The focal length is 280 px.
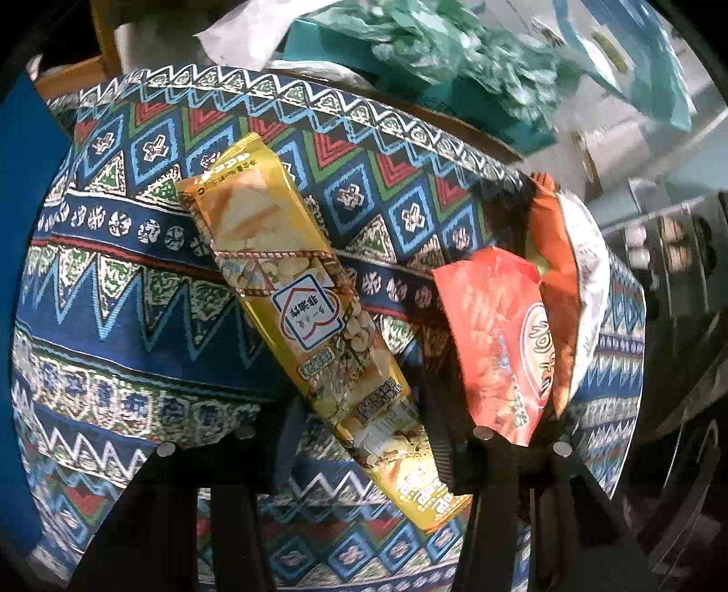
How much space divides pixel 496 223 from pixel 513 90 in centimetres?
15.7

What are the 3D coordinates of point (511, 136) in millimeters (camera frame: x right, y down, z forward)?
(185, -211, 263)

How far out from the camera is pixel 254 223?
89mm

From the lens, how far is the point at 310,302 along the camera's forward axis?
97 millimetres

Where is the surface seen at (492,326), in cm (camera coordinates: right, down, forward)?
(6.2, 0.9, 12.2)

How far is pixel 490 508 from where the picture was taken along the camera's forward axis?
0.153ft

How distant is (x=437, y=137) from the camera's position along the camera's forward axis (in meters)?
0.141

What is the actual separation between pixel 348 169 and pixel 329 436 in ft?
0.443

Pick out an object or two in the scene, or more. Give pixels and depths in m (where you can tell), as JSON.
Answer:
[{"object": "patterned cloth", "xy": [136, 291], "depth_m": 0.092}, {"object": "blue box", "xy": [22, 227]}, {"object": "yellow packet", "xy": [300, 313], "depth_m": 0.096}]

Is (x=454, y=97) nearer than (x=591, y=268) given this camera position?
No

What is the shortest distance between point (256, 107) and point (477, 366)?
0.170m

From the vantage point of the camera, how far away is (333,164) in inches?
5.07

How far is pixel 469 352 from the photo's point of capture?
118mm

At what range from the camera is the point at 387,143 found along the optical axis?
134 millimetres

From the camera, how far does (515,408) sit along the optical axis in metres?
0.120

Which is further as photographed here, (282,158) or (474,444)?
(282,158)

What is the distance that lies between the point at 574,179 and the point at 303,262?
1.435 metres

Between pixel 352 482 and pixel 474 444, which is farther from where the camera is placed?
pixel 352 482
